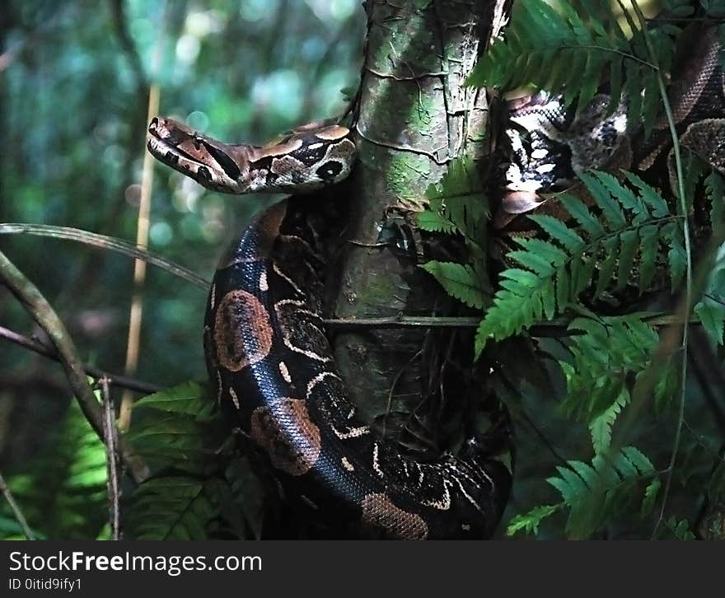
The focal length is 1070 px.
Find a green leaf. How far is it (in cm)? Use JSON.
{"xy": [458, 282], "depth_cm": 52.8}
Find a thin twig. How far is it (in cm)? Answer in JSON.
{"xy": [474, 323], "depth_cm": 54.8}
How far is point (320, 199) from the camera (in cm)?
62.8
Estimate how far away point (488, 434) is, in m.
0.605
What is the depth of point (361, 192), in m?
0.570
